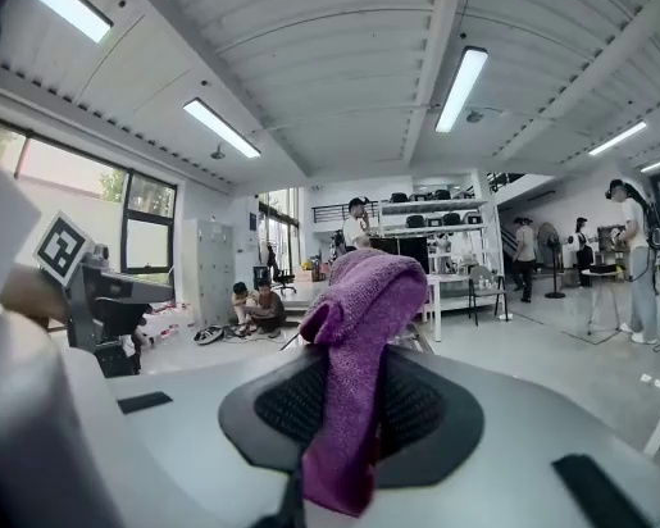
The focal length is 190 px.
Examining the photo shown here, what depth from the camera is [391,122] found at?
2.201 metres

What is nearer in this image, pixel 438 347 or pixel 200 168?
pixel 438 347

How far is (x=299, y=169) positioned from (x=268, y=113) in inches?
51.23

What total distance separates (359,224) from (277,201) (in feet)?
11.415

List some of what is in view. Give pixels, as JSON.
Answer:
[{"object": "cloth", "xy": [356, 367]}]

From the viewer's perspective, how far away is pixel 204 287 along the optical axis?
10.008 ft

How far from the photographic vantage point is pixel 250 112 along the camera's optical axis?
5.838 feet

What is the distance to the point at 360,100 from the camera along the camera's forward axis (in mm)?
1827

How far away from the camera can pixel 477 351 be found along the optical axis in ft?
5.034

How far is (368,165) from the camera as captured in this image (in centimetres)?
338.5

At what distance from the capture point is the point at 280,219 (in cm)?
506.8

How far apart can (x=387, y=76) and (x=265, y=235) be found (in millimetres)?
4397

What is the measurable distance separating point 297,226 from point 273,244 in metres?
0.801

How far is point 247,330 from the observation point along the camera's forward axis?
2.983 metres

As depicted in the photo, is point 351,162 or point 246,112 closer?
point 246,112

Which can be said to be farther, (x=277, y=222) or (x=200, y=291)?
(x=277, y=222)

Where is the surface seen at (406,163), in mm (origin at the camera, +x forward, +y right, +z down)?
(3018, 1344, -1809)

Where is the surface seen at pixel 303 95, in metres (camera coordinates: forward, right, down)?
(1.748, -0.365, -1.876)
